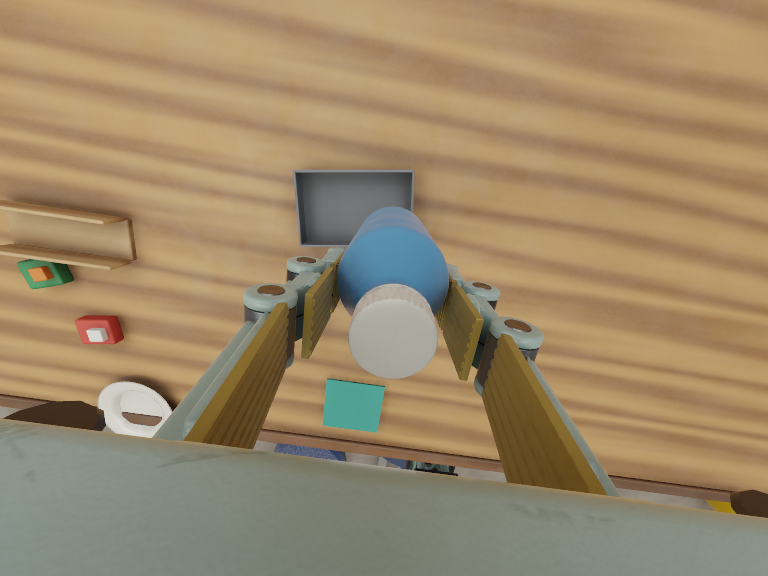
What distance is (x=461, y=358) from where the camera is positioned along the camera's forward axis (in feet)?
0.468

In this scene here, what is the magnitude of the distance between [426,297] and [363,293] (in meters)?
0.030

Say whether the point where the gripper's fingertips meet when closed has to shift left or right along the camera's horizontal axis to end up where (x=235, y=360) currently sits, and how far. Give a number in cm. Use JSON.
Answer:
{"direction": "left", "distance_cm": 4.4}

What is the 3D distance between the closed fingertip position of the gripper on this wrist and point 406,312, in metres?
0.090

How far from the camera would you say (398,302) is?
10.9 cm

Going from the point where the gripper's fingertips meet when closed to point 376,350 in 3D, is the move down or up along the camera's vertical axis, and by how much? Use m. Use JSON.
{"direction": "down", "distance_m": 0.023}

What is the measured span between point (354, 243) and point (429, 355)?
0.080m

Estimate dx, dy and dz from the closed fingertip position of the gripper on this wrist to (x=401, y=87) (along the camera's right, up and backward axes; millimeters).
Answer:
(15, 226, -146)

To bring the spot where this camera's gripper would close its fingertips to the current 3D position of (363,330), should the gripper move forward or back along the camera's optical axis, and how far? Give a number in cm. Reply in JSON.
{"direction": "back", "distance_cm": 8.7}

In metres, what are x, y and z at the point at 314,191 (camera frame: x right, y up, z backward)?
(-0.087, 0.120, -0.383)

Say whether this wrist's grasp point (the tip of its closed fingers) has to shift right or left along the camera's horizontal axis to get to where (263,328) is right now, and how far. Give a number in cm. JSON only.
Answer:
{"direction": "left", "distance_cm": 4.3}

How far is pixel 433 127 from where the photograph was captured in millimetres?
359

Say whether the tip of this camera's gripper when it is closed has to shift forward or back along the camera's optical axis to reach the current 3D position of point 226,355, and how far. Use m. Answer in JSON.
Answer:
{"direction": "back", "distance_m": 0.103}

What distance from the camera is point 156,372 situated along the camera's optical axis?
48.3cm

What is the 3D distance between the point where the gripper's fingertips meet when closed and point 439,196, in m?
0.226

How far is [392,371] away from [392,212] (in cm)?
14.7

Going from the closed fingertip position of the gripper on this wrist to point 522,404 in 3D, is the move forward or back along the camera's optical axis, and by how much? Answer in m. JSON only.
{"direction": "back", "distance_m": 0.107}

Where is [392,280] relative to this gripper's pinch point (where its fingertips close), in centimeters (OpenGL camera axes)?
(0.0, 0.4, 6.2)

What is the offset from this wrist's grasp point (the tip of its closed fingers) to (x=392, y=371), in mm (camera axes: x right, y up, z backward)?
(-1, -32, 81)

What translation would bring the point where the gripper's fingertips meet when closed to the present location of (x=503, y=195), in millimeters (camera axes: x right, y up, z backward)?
(144, 115, -181)
